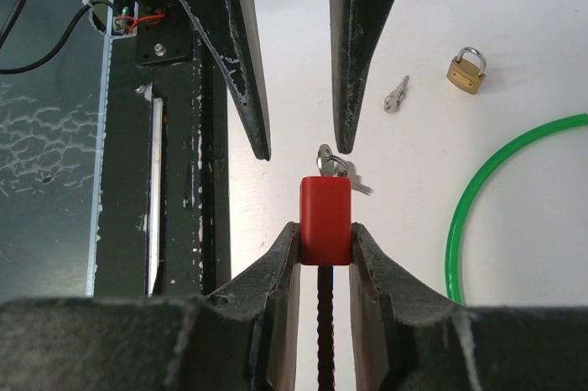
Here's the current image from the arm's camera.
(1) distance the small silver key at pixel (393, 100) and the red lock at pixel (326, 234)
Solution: 29.9 centimeters
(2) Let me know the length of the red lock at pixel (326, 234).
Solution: 3.0 centimeters
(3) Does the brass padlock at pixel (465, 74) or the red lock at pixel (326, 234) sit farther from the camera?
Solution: The brass padlock
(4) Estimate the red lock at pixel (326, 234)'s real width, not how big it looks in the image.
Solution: 1.7 centimeters
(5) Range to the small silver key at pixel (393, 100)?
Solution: 39.0 centimeters
